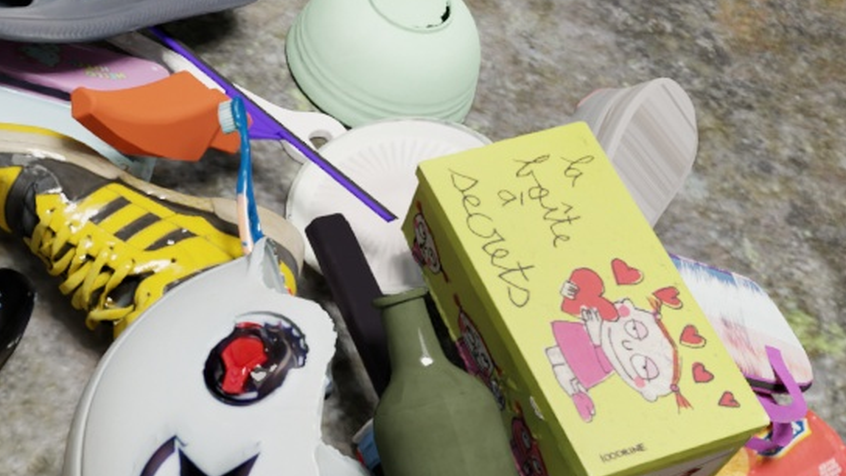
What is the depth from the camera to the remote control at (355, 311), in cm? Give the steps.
Edges: (317, 217), (389, 381)
Real span across the line of sight ~ 10.9 cm
Apparent span = sqrt((389 - 317)**2 + (381 - 217)**2) = 179 px
Focal length ~ 1430 px
Depth = focal length * real span / apparent span = 1430 * 10.9 / 179 = 87.1 cm
